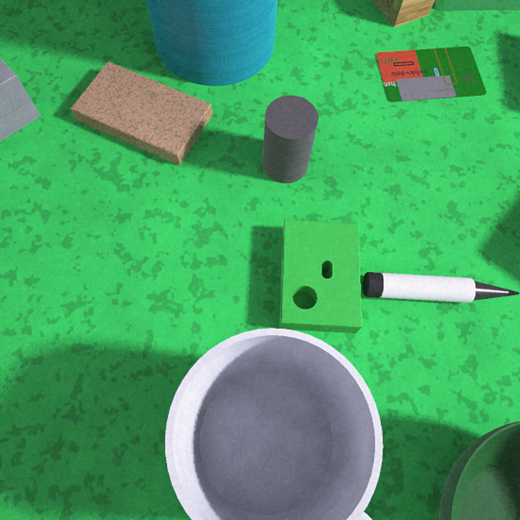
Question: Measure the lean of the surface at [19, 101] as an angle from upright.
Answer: 0°

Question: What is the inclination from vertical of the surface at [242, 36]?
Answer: 0°

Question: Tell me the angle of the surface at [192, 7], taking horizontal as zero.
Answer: 90°

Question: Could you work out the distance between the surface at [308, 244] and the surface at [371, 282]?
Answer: 50 mm

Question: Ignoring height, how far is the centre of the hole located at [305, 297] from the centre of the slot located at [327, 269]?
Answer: 25 mm

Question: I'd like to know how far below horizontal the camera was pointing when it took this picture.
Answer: 68°

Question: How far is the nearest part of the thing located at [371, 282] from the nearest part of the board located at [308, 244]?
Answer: 5 mm

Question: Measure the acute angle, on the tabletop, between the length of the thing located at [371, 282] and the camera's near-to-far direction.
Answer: 89°

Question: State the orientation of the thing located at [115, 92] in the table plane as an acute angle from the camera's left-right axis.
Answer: 26°

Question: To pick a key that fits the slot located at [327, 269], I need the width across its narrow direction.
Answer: 7 mm

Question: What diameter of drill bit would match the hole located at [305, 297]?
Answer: 16 mm

